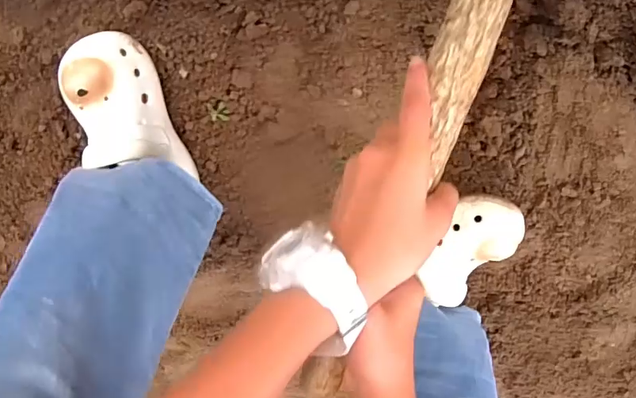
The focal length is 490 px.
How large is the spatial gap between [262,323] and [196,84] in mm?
366

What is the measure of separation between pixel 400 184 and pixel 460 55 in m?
0.09

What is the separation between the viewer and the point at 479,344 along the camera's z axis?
0.53 metres

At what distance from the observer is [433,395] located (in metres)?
0.45

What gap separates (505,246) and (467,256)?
0.153ft

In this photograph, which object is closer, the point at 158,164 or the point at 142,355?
the point at 142,355

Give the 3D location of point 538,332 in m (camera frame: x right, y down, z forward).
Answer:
(0.377, 0.209, 0.747)

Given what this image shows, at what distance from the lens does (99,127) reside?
49.4 centimetres

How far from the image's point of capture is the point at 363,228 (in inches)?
10.34

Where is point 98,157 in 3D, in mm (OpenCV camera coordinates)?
(-235, -54, 494)

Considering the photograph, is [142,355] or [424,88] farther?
[142,355]

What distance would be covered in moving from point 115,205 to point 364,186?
252 mm

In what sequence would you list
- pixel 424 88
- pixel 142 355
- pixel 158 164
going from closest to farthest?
pixel 424 88 → pixel 142 355 → pixel 158 164

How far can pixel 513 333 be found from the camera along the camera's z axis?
0.75 metres

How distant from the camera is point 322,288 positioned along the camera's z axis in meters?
0.24

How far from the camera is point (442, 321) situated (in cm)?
52.2

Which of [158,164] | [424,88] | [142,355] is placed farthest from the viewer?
[158,164]

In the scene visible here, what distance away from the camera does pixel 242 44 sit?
50.3 cm

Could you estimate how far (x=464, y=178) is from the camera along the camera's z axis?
0.59m

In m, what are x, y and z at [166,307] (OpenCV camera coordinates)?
(-0.134, 0.093, 0.408)

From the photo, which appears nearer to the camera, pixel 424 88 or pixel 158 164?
pixel 424 88

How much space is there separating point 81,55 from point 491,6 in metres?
0.40

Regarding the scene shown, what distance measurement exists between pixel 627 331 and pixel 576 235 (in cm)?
29.3
